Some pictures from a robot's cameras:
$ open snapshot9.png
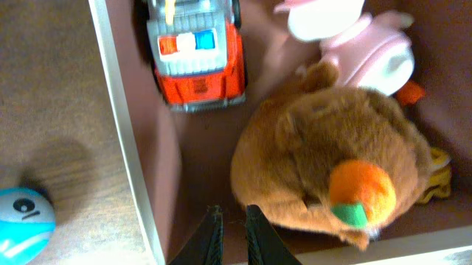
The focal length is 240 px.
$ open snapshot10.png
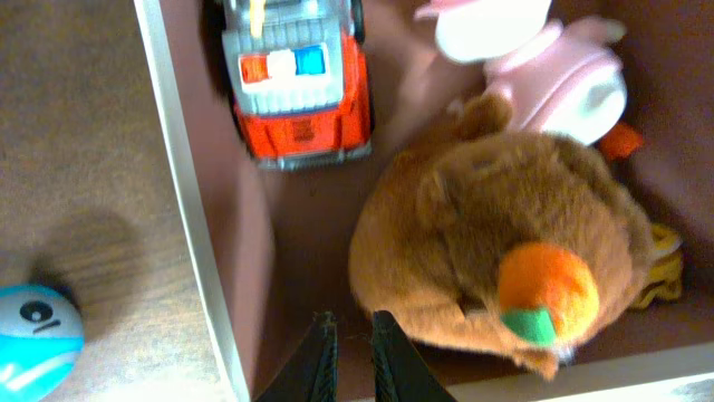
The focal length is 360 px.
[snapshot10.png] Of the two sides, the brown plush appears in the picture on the right.
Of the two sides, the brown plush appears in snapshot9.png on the right.
